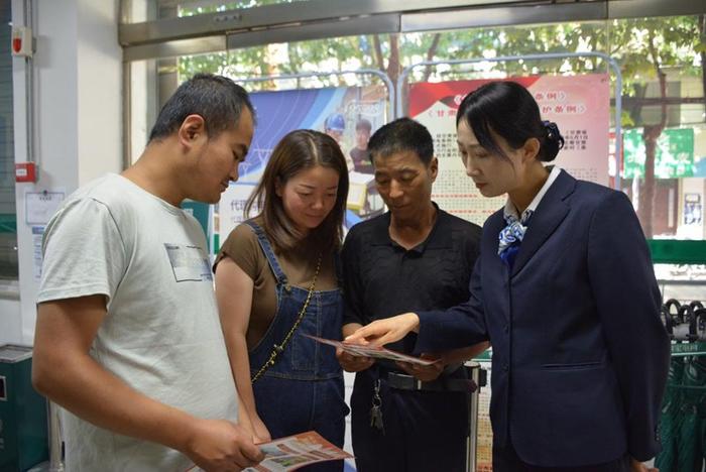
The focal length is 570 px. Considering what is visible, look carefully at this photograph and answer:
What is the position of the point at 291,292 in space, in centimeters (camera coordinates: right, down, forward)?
(-17, 16, 159)

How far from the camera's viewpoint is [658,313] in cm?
127

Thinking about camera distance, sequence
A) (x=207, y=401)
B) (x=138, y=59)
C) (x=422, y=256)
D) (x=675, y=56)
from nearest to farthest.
(x=207, y=401)
(x=422, y=256)
(x=675, y=56)
(x=138, y=59)

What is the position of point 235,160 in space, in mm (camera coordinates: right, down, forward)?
(-250, -160, 1205)

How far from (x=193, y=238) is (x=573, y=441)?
0.95m

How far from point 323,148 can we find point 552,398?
35.8 inches

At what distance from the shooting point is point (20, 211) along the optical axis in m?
3.50

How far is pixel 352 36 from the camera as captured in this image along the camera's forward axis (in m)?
3.14

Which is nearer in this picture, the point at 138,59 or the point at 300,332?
the point at 300,332

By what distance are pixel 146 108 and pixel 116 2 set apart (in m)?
0.66

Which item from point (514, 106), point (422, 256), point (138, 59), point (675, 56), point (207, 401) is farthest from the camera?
point (138, 59)

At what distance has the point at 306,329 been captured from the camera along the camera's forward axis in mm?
1604

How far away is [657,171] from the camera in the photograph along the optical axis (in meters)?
2.88

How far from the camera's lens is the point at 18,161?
3439 millimetres

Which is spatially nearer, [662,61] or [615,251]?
[615,251]

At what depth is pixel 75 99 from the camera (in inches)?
129

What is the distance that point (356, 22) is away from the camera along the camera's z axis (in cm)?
305

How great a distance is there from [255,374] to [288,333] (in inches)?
5.8

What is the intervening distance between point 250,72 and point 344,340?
2.32 metres

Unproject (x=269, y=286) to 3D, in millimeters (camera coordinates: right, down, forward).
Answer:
(-231, 142, 1572)

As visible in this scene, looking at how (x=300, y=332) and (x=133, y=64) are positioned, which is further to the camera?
(x=133, y=64)

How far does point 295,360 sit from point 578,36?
235 cm

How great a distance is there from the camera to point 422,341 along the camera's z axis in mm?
1542
